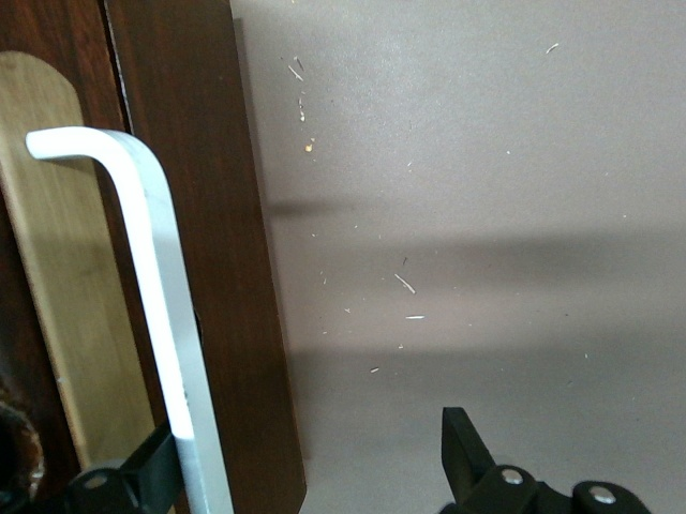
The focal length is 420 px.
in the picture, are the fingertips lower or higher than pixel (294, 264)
lower
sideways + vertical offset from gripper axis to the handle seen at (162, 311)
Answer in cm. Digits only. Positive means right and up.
(-4.2, +5.2)
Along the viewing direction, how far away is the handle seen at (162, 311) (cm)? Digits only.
11.9
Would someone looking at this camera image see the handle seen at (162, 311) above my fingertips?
yes
